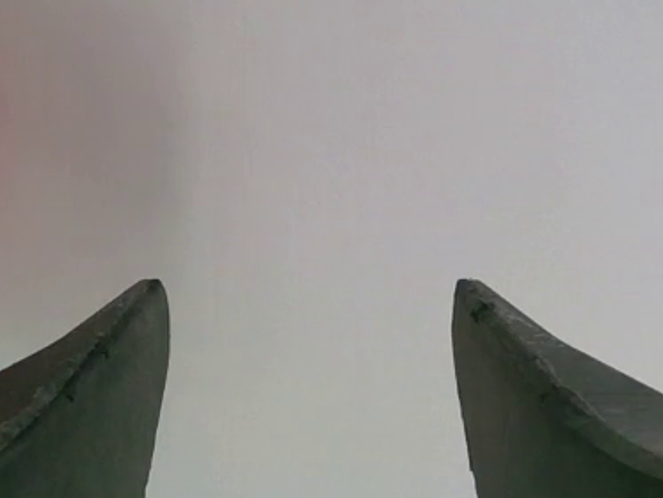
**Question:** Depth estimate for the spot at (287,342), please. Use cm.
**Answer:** Close to 31cm.

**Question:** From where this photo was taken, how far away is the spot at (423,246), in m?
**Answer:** 0.29m, roughly.

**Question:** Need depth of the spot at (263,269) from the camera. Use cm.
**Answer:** That's 30cm.

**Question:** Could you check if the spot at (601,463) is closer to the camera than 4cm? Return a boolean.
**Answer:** False

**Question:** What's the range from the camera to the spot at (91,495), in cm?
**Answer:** The camera is 10cm from the spot at (91,495).

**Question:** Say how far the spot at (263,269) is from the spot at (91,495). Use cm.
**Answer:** That's roughly 20cm.

